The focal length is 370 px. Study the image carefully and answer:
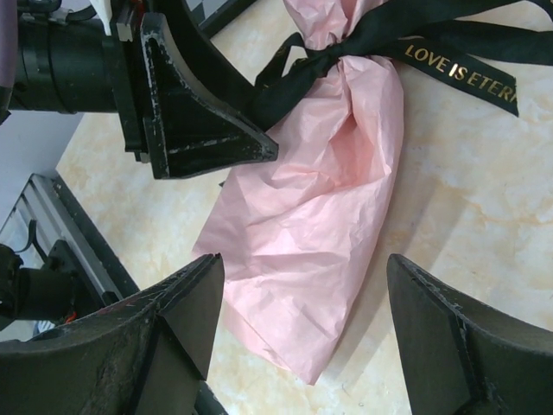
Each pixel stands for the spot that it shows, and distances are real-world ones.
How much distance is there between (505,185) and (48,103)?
0.29m

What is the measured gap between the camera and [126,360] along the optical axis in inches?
2.94

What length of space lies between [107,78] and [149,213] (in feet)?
0.88

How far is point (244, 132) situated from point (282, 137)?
0.04 m

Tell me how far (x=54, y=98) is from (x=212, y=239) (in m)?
0.14

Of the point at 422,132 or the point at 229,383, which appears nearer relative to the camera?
the point at 422,132

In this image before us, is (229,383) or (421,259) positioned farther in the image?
(229,383)

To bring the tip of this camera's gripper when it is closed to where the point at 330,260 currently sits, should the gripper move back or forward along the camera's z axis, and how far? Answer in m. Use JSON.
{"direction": "forward", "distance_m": 0.095}

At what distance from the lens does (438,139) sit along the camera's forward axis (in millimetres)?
275

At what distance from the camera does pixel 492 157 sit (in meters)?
0.25

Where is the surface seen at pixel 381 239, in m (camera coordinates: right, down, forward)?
(0.081, 0.025, 0.282)

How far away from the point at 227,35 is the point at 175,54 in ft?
0.99

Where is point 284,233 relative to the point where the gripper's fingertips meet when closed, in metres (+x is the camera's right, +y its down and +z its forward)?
(-0.004, -0.002, 0.124)

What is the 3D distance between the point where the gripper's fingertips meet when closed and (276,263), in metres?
0.12

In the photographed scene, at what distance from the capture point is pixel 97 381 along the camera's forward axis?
0.07 m

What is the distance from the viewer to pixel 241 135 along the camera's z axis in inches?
9.93

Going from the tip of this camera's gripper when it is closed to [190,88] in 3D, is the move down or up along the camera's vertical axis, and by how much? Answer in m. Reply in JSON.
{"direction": "up", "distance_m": 0.088}

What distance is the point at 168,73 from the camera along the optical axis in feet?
0.68

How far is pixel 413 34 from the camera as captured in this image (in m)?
0.28

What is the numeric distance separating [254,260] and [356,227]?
0.08 metres

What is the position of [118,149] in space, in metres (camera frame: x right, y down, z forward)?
(-0.226, -0.084, 0.563)

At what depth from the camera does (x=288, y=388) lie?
0.982 feet

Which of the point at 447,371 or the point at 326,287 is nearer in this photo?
the point at 447,371

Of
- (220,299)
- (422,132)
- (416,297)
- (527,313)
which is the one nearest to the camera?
(416,297)

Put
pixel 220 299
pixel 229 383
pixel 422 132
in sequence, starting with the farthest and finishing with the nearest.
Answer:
pixel 229 383
pixel 422 132
pixel 220 299

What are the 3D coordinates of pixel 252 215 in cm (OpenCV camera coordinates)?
(-1.8, 0.7, 30.5)

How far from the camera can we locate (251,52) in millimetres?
438
